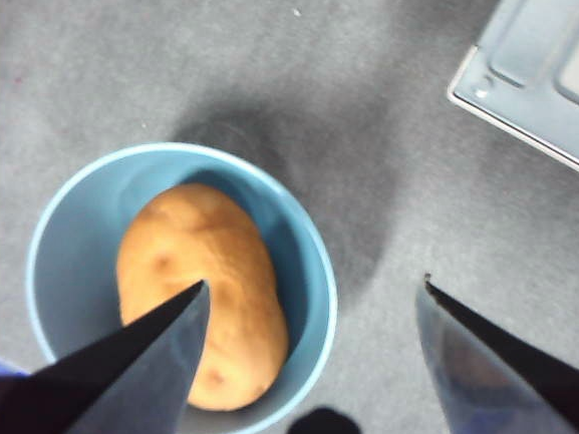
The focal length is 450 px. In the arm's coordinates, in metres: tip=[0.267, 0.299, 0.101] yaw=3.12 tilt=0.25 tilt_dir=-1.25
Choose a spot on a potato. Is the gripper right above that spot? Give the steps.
Potato: at (228, 311)
Going straight down, the gripper lands at: (324, 264)
Offset right in the picture ~ -0.035 m
Offset up in the picture ~ -0.018 m
Picture right, in the arm's axes = (cos(yaw), sin(yaw)) = (cos(3.12), sin(3.12)) = (-1.000, 0.022)
Picture up, in the arm's axes = (-sin(yaw), cos(yaw)) = (-0.022, -1.000)
Move = offset right * picture right + offset up * picture up = -0.035 * (-1.000, 0.022) + (-0.018) * (-0.022, -1.000) = (0.035, 0.017) m
Target = tip + move = (0.267, 0.299) + (0.035, 0.017) = (0.302, 0.316) m
Length of the move = sqrt(0.035**2 + 0.017**2) = 0.039 m
Lined up (within 0.02 m)? 0.039 >= 0.02, so no
